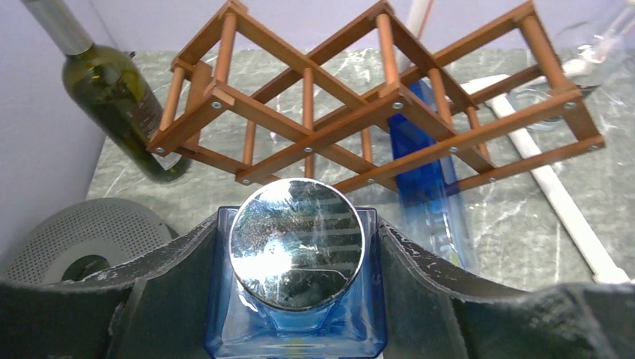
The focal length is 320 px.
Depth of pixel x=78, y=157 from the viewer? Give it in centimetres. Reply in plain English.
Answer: In this image, the depth of pixel x=78, y=157 is roughly 50 centimetres.
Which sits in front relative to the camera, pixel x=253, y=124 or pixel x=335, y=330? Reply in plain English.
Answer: In this photo, of pixel x=253, y=124 and pixel x=335, y=330, the one closer to the camera is pixel x=335, y=330.
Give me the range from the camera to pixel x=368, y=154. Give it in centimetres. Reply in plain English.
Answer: In camera coordinates, pixel x=368, y=154 has a depth of 41 centimetres.
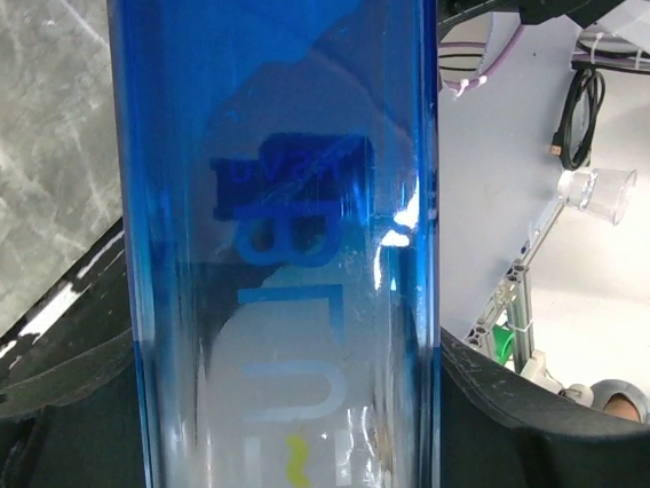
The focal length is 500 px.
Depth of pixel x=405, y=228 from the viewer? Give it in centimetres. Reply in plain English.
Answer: In this image, the depth of pixel x=405, y=228 is roughly 9 centimetres.
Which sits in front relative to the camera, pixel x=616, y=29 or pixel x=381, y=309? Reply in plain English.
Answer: In this photo, of pixel x=616, y=29 and pixel x=381, y=309, the one closer to the camera is pixel x=381, y=309.
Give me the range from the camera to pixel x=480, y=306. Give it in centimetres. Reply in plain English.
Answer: In camera coordinates, pixel x=480, y=306 has a depth of 71 centimetres.
